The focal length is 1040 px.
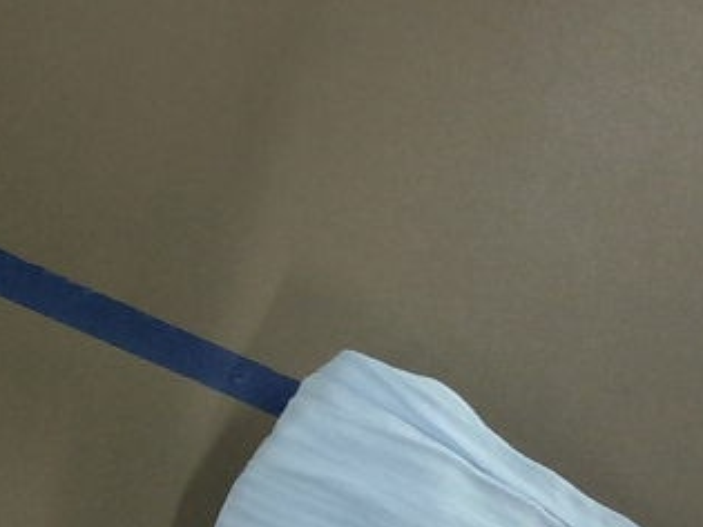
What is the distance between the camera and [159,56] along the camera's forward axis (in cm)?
25.1

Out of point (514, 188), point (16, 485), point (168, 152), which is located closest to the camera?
point (16, 485)

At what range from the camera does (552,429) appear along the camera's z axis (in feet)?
0.86

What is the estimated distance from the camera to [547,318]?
26.6cm

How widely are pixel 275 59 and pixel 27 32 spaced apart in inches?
2.36

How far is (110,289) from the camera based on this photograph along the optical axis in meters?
0.24

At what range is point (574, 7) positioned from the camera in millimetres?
283

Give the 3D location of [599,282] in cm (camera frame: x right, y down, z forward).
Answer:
(6.3, 0.5, 27.1)

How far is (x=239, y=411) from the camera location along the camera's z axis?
0.24 meters

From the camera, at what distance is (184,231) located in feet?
0.81

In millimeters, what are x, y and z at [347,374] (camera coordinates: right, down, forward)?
(-1, 24, 229)

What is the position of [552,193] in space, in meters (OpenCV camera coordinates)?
(0.051, -0.018, 0.272)

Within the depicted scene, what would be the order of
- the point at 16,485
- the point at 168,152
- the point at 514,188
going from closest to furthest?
1. the point at 16,485
2. the point at 168,152
3. the point at 514,188

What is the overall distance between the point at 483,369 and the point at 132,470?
89mm

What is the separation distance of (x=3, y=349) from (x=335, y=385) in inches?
2.98

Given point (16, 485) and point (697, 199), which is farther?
point (697, 199)

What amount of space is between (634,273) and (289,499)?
110 mm

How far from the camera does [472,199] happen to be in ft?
0.87

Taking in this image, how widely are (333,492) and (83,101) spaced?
0.11 metres

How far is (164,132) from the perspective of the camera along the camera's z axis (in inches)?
9.76

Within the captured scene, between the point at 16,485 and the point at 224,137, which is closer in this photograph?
the point at 16,485

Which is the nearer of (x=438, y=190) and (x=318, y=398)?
(x=318, y=398)

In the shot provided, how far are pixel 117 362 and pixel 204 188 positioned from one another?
0.05 metres
